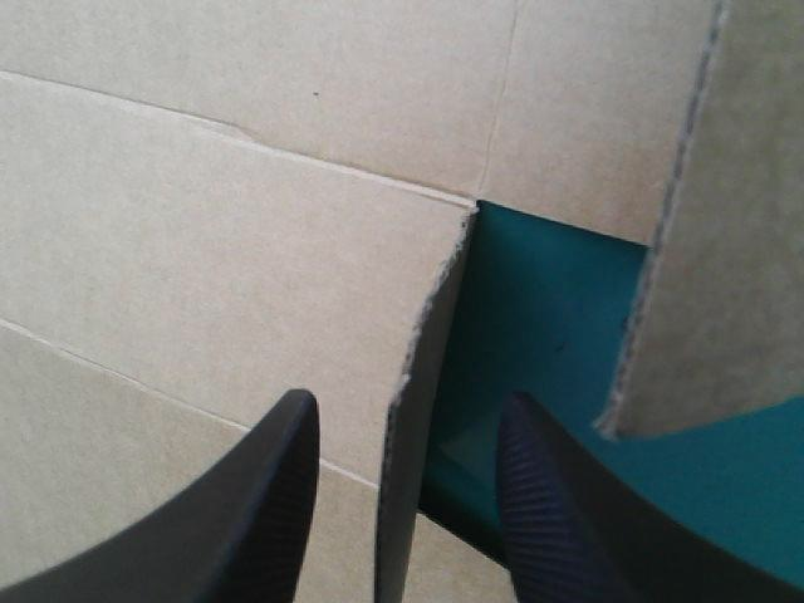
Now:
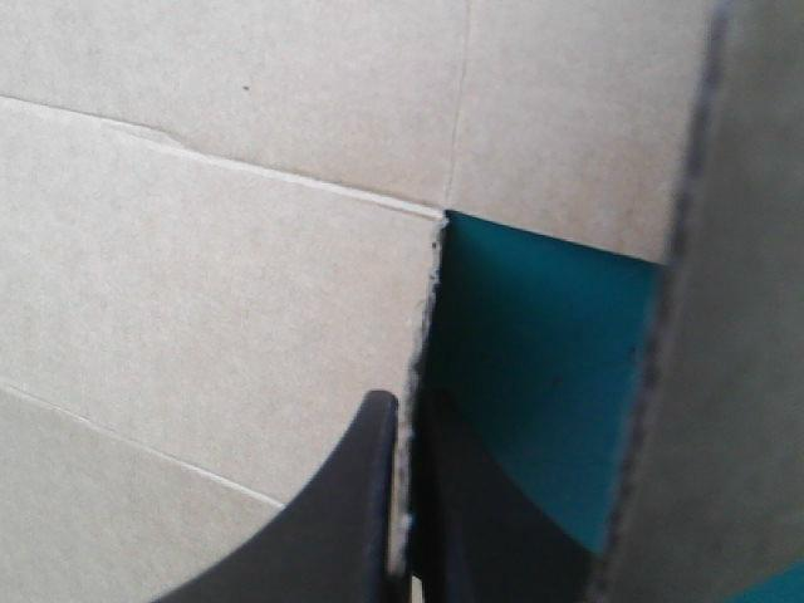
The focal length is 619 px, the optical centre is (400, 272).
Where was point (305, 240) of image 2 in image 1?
[356, 223]
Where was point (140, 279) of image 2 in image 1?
[201, 254]
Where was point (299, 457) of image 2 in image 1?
[333, 415]
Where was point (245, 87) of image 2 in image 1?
[315, 93]
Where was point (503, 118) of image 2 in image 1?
[531, 127]
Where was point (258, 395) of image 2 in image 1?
[300, 358]
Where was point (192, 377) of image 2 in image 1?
[241, 342]
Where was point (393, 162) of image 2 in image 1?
[437, 159]
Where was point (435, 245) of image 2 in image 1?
[464, 225]
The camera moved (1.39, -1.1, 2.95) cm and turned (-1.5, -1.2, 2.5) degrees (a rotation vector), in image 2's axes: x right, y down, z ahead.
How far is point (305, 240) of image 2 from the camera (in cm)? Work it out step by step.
Same point in image 1: (356, 223)
Lens distortion: small
Corrected for the turn = (356, 223) rotated by (1.5, 1.2, -2.5) degrees = (366, 208)
Shift in x = 366 - 305 = 61 px
Pixels from centre = 366 - 400 = -34 px
Depth = (focal length * move right - pixels from centre * move ahead) / shift = (619 * 1.39 - (-34) * 2.95) / 61 = (860.41 - (-100.3)) / 61 = 960.71 / 61 = 15.7 cm
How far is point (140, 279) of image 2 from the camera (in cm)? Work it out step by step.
Same point in image 1: (201, 254)
Lens distortion: small
Corrected for the turn = (201, 254) rotated by (1.5, 1.2, -2.5) degrees = (214, 246)
Shift in x = 214 - 140 = 74 px
Pixels from centre = 214 - 400 = -186 px
Depth = (focal length * move right - pixels from centre * move ahead) / shift = (619 * 1.39 - (-186) * 2.95) / 74 = (860.41 - (-548.7)) / 74 = 1409.11 / 74 = 19.0 cm
